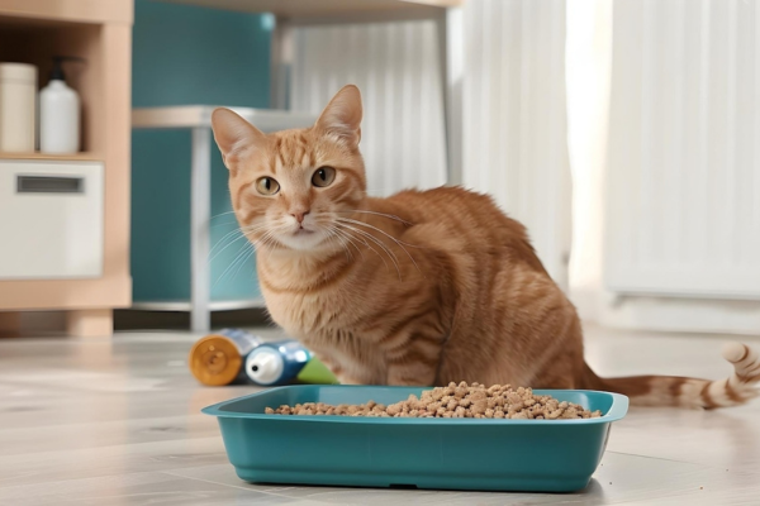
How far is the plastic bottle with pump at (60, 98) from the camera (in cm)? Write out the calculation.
Endpoints: (60, 55), (60, 153)
True size ≈ 26.1 cm
Apparent size = 153 - 55 = 98 px
Focal length ≈ 990 px
Depth = focal length * true size / apparent size = 990 * 26.1 / 98 = 263.7 cm
